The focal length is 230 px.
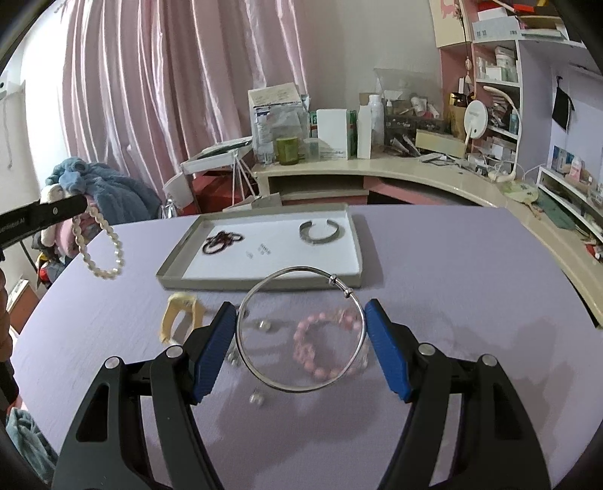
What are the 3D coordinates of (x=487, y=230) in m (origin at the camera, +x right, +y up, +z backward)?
(0.364, 0.028, -0.346)

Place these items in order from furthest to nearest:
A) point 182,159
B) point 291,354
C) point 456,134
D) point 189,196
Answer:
point 182,159
point 456,134
point 189,196
point 291,354

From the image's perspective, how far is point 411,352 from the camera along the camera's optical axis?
0.071m

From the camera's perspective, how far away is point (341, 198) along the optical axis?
79.7 cm

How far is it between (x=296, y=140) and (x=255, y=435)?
78.9cm

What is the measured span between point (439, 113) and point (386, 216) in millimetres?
853

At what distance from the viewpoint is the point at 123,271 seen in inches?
14.20

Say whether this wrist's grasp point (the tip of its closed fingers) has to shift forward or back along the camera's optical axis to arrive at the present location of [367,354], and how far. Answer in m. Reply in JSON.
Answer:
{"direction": "forward", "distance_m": 0.076}

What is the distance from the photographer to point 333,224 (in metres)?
0.399

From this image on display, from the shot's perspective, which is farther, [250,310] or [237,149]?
[237,149]

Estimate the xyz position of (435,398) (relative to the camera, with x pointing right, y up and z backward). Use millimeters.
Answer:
(39, -44, -48)

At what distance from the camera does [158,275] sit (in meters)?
0.301

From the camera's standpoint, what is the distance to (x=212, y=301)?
0.288m

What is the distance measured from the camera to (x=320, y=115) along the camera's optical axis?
0.715 metres

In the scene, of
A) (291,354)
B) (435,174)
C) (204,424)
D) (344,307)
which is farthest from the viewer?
(435,174)

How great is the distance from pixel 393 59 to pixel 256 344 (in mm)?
1234

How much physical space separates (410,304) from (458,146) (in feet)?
2.740

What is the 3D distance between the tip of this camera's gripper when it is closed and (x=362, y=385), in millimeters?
121

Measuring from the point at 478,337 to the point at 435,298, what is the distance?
3.04 inches

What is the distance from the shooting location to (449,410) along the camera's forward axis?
5.47 inches

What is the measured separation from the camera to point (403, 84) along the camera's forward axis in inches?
32.08

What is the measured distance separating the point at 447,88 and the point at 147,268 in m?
1.403

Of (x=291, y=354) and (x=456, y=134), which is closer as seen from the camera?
(x=291, y=354)

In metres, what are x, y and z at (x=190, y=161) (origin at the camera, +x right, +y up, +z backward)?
(-0.400, 0.303, -0.739)

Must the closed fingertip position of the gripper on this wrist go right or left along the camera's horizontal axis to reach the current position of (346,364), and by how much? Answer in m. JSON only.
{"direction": "right", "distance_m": 0.043}

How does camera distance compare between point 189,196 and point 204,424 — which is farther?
point 189,196

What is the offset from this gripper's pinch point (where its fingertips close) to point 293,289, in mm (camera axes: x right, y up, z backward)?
(-11, -20, -164)
